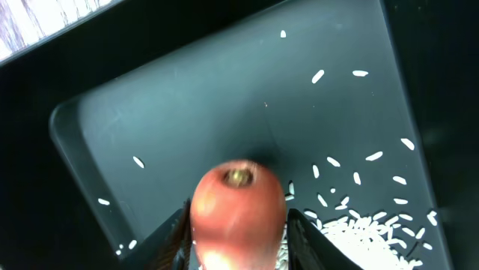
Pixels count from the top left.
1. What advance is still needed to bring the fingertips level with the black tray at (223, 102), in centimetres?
It's 3.9 cm.
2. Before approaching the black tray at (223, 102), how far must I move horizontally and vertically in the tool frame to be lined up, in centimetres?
Move 0.7 cm to the left and 3.6 cm up.
